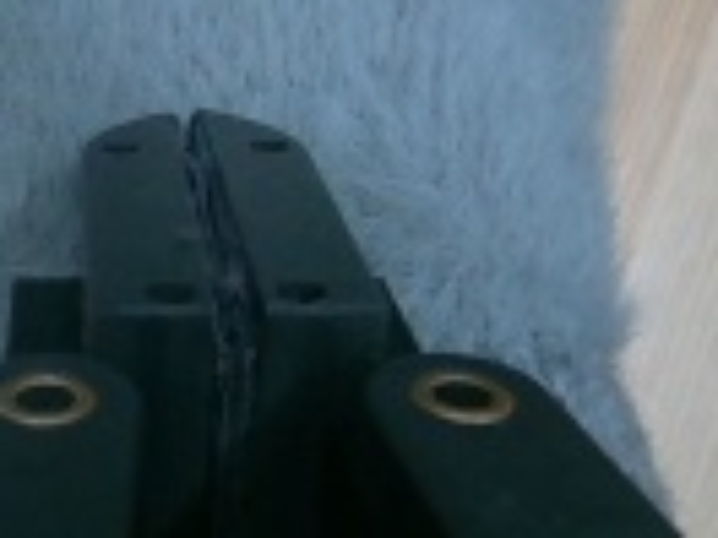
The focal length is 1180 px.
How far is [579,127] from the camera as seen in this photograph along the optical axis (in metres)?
0.144

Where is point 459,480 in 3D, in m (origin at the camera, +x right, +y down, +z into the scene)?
(0.005, 0.012, 0.070)

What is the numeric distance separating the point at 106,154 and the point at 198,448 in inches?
1.34

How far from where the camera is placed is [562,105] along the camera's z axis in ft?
0.471

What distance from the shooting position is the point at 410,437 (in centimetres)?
7.4

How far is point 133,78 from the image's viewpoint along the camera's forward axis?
0.423 feet

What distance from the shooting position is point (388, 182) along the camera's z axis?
0.420 ft

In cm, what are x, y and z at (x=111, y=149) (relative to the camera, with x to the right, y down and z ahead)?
(-2.3, -1.1, 10.8)

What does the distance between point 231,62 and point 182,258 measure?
0.159ft

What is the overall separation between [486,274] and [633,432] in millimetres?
21

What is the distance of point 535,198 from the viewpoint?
0.134 m

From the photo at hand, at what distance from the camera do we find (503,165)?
0.134 m

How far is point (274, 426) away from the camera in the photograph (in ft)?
0.277

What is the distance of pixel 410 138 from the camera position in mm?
131

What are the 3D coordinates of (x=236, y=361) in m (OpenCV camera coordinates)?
(-0.009, 0.007, 0.087)
